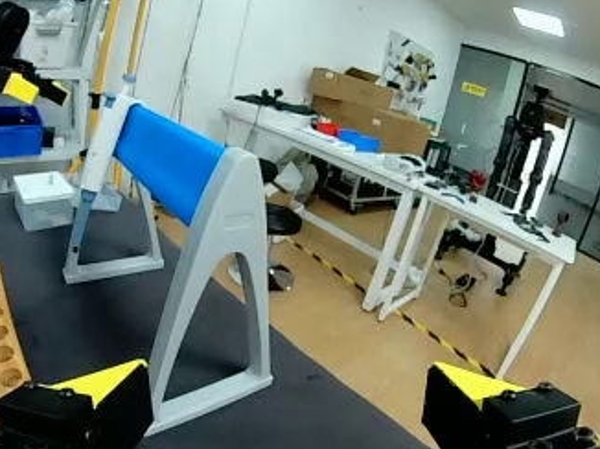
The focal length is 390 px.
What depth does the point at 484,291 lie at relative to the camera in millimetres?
2612

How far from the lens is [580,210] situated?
170.82 inches

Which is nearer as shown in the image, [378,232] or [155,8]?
[155,8]

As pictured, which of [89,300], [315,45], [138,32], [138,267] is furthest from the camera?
[315,45]

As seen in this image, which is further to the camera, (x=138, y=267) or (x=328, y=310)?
(x=328, y=310)

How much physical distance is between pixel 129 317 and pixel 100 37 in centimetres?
162.9

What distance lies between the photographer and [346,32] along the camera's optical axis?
11.557 ft

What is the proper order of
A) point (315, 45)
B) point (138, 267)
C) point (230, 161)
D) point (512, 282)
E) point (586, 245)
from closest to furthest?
1. point (230, 161)
2. point (138, 267)
3. point (512, 282)
4. point (315, 45)
5. point (586, 245)

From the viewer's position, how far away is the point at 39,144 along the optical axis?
1.539m

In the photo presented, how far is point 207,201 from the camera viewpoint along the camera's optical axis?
275 mm

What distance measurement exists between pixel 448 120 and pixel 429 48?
1355 mm

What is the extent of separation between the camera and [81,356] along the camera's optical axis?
380 millimetres

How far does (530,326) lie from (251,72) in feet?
8.788

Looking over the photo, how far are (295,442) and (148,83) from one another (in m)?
2.573

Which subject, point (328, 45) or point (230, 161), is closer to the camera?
point (230, 161)

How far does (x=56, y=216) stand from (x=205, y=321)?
369 mm

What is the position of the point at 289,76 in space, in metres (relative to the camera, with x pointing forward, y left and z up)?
(3.282, 0.086, 1.317)

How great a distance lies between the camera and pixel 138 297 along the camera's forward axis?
1.689 feet

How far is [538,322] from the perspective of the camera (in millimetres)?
2315

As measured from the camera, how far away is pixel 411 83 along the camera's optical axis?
464.3 cm

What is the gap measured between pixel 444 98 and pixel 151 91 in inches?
181.06

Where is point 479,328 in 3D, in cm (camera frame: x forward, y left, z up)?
(211.9, -109.1, -62.5)

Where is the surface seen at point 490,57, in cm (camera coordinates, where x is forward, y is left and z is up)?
(503.1, -291.1, 254.4)
